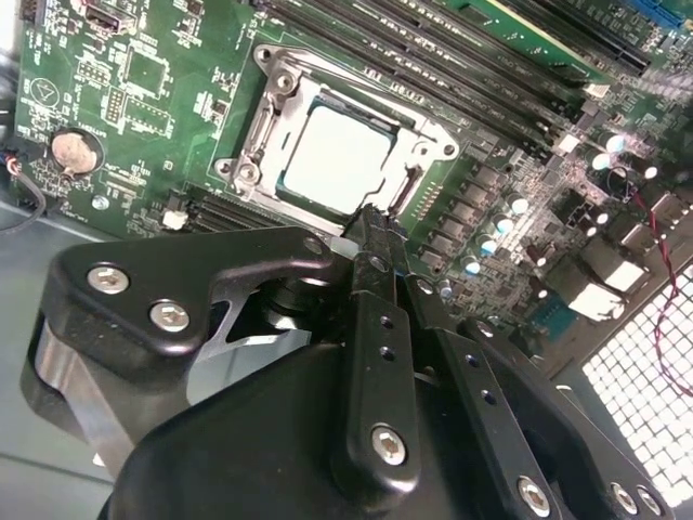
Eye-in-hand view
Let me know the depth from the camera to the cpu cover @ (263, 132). 0.196 m
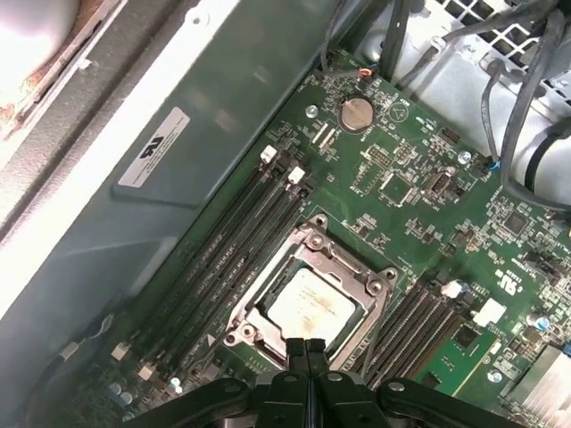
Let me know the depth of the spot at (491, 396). 0.224 m
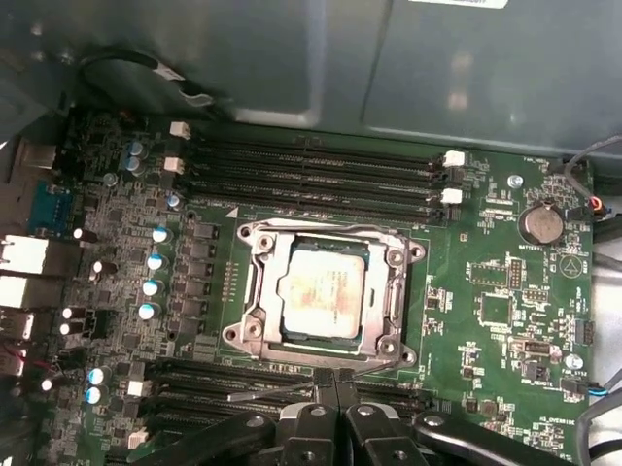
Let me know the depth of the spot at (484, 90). 0.165 m
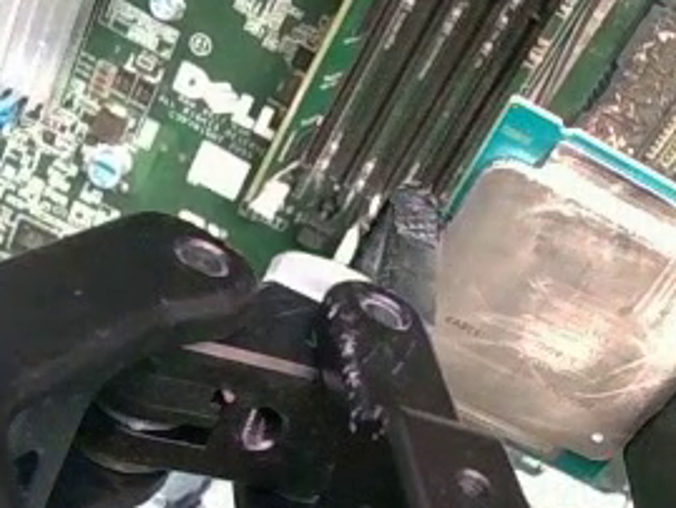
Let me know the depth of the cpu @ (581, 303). 0.137 m
